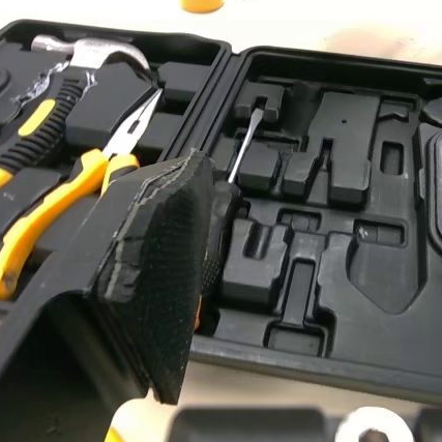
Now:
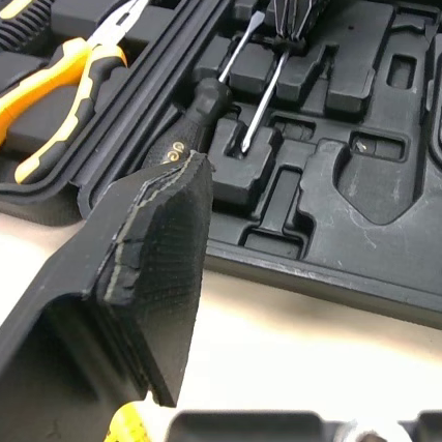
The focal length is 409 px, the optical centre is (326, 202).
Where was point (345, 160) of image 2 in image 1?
[353, 250]
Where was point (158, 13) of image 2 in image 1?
[167, 120]
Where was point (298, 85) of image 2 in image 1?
[303, 180]
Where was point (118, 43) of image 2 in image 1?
[132, 152]
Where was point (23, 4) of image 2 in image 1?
[39, 120]
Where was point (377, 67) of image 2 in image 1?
[371, 157]
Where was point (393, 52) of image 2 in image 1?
[382, 139]
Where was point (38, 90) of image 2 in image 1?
[61, 203]
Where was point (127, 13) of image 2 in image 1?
[137, 121]
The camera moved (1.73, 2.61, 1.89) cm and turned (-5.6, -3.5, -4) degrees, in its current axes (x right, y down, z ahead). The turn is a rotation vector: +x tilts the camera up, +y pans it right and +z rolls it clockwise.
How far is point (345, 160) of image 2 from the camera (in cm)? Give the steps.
Match in image 1: (353, 250)
Lens distortion: small
Corrected for the turn = (353, 250) rotated by (5.6, 3.5, 4) degrees = (376, 213)
Parallax in y = 213 - 160 = 53 px
Pixels from centre = 213 - 202 = 11 px
Depth = (focal length * move down - pixels from centre * move ahead) / parallax = (409 * 2.61 - 11 * 1.89) / 53 = (1067.49 - 20.79) / 53 = 1046.7 / 53 = 19.7 cm
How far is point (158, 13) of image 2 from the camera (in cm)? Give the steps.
Match in image 1: (167, 120)
Lens distortion: small
Corrected for the turn = (167, 120) rotated by (5.6, 3.5, 4) degrees = (199, 70)
Parallax in y = 70 - 13 = 57 px
Pixels from centre = 70 - 202 = -132 px
Depth = (focal length * move down - pixels from centre * move ahead) / parallax = (409 * 2.61 - (-132) * 1.89) / 57 = (1067.49 - (-249.48)) / 57 = 1316.97 / 57 = 23.1 cm
